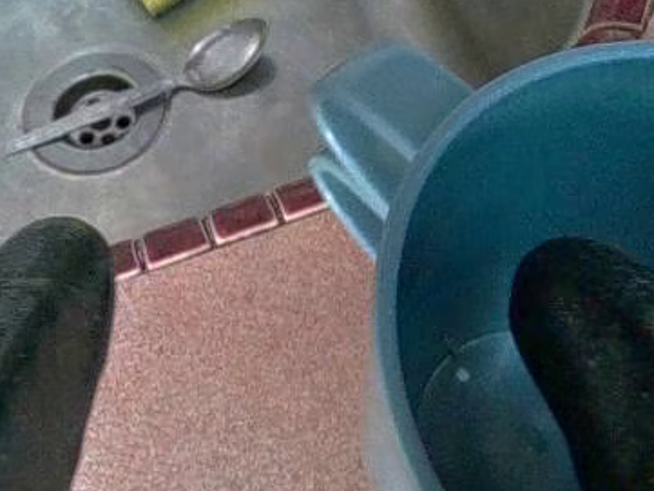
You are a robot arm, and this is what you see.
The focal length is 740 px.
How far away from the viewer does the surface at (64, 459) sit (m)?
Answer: That's 0.081 meters.
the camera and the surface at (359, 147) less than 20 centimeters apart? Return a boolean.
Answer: True
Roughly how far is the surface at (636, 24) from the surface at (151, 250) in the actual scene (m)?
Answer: Looks like 0.160 meters.
